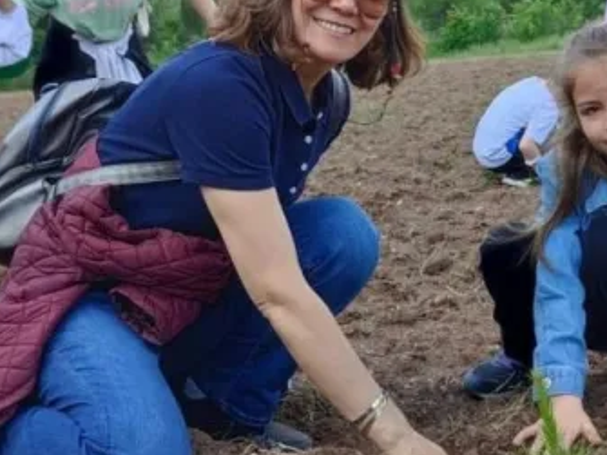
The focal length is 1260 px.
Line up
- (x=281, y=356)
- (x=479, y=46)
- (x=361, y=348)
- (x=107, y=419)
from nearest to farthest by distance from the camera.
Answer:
1. (x=107, y=419)
2. (x=281, y=356)
3. (x=361, y=348)
4. (x=479, y=46)

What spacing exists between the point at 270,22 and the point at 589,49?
77cm

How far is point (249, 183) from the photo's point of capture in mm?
2559

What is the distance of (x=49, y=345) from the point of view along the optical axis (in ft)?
9.16

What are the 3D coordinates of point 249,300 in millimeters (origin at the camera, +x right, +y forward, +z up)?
(-131, 3081, -176)

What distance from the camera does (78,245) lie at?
9.18 feet

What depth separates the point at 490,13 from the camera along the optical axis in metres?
33.3

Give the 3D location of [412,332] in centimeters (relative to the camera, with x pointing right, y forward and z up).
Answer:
(36, 419, -35)

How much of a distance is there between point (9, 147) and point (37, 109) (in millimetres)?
146

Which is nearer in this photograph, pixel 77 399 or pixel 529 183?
pixel 77 399

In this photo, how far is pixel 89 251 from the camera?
2784 mm

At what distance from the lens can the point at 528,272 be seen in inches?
125

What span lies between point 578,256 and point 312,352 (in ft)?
2.42

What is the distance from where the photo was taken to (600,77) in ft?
9.35

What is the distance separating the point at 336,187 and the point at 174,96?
471 cm

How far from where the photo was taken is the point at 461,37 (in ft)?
101

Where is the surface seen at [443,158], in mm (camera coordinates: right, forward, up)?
(881, 7901, 435)

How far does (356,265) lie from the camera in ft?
10.5

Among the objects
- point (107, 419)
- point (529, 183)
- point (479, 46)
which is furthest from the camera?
point (479, 46)

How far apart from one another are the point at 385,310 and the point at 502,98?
2819 millimetres

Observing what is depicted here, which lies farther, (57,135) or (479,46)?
(479,46)

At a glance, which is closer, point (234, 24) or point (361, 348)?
point (234, 24)

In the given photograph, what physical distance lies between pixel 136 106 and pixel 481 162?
4.25 m
